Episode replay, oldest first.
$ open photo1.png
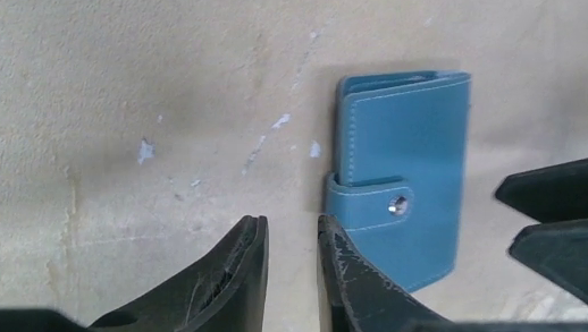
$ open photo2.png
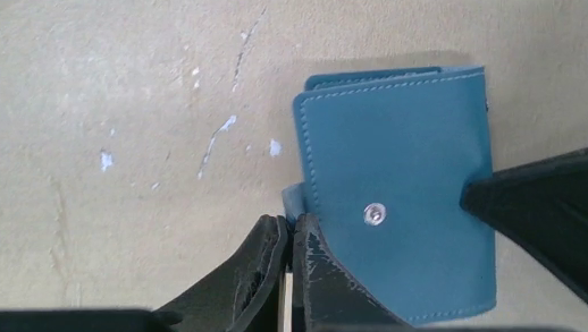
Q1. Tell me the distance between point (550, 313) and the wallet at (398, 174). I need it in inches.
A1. 4.2

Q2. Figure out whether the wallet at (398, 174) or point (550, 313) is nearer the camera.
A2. wallet at (398, 174)

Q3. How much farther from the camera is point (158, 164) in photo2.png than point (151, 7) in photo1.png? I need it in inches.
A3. 2.0

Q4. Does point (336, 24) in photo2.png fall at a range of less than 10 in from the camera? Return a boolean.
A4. true

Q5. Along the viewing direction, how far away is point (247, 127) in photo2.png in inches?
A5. 8.1

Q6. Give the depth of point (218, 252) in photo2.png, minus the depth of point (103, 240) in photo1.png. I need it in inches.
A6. 1.7

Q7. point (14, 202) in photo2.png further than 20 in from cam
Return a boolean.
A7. false

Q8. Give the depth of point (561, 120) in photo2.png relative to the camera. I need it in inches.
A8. 8.0

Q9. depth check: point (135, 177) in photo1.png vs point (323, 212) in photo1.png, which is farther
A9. point (323, 212) in photo1.png

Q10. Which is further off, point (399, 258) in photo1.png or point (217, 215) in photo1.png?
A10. point (399, 258) in photo1.png

